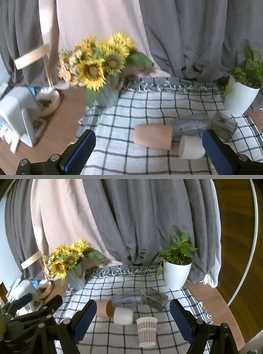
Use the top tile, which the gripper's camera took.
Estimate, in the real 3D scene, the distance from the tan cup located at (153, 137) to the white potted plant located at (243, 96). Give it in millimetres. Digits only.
360
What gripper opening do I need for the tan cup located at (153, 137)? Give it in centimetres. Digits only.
6.9
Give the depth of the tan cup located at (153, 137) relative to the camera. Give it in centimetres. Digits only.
33.6
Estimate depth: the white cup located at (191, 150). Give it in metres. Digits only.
0.299
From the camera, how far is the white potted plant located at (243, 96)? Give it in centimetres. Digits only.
39.5
